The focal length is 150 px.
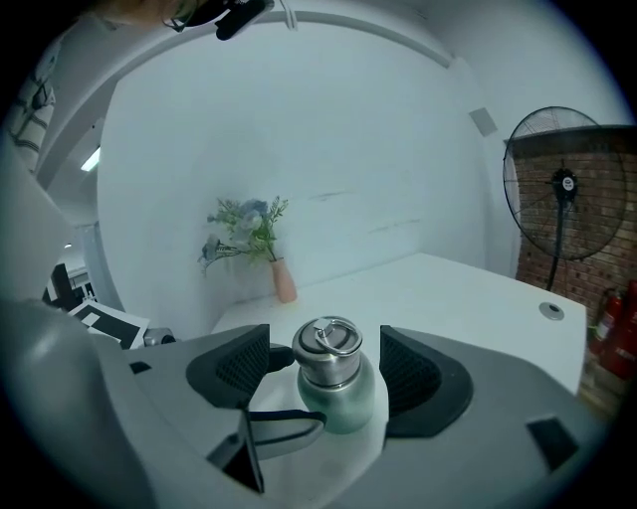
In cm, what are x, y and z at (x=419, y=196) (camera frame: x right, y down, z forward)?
(43.3, -25.3, 55.5)

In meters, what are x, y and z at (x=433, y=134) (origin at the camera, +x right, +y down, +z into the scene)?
(0.573, -0.602, 0.523)

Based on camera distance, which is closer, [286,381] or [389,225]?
[286,381]

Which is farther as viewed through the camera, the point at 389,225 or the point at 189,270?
the point at 389,225

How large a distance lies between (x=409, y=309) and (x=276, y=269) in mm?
349

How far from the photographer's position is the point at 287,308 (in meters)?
0.404

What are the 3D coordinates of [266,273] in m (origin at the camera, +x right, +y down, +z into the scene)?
(-0.171, 0.062, 0.476)

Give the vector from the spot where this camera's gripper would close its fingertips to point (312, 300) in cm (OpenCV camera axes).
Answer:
(-1.2, 7.8, 31.4)

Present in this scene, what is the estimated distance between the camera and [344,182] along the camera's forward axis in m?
0.477

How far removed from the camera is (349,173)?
47.5 centimetres

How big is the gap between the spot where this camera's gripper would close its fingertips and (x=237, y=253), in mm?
315

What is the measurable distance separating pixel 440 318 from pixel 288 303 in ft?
1.252

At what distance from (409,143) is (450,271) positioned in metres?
0.547

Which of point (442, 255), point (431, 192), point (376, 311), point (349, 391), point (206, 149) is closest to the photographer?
point (349, 391)

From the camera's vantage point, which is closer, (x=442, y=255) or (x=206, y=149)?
(x=206, y=149)

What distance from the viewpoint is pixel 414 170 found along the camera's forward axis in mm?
529

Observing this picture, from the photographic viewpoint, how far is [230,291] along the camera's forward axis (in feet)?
1.510

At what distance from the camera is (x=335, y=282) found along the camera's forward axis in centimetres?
49.4

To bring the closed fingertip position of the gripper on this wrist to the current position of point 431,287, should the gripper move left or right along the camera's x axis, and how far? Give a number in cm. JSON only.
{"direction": "right", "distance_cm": 30.4}

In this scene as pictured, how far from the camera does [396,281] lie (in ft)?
1.365

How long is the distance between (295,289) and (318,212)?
25.5cm

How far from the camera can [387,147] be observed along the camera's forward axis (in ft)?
1.597

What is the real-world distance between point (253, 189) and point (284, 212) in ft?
0.394

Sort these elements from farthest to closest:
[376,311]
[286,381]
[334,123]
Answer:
[334,123] → [376,311] → [286,381]

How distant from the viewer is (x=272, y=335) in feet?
1.011

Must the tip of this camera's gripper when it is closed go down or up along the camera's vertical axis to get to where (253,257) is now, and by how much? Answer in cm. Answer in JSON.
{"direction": "up", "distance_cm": 4.5}

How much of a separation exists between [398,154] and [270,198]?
0.529 meters
